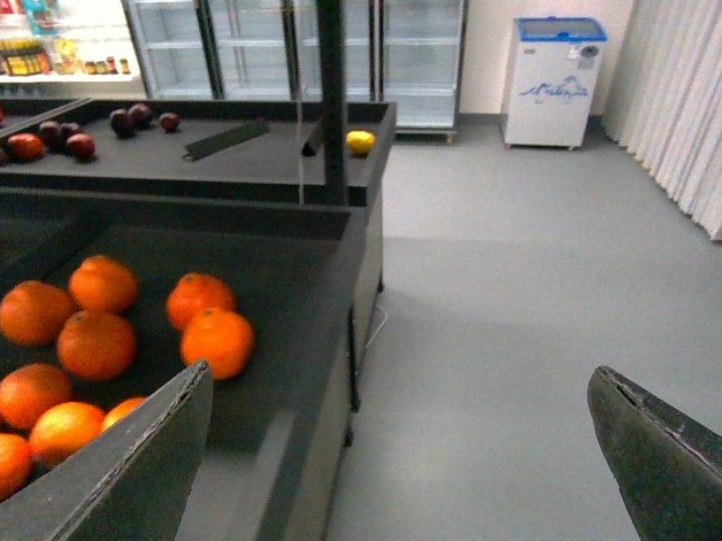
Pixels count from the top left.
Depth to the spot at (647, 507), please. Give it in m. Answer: around 0.08m
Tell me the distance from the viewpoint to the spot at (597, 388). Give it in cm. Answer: around 10cm
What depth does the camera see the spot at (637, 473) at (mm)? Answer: around 83mm
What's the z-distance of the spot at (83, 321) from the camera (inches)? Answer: around 24in
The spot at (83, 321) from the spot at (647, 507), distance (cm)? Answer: around 68cm
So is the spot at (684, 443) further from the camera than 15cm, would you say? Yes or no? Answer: no
